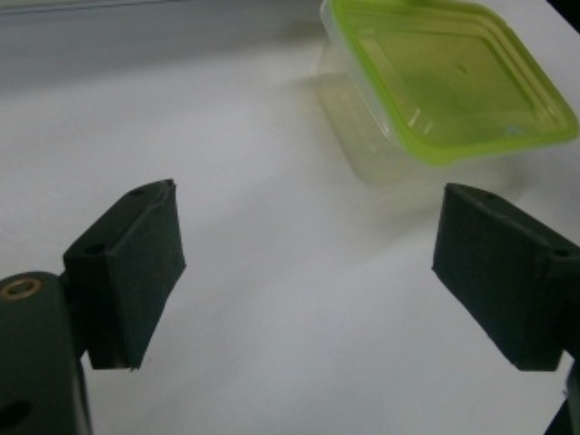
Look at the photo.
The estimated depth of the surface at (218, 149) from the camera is 19 centimeters.
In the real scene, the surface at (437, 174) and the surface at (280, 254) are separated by 13 centimeters, point to point.
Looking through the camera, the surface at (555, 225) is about 28 centimeters away.
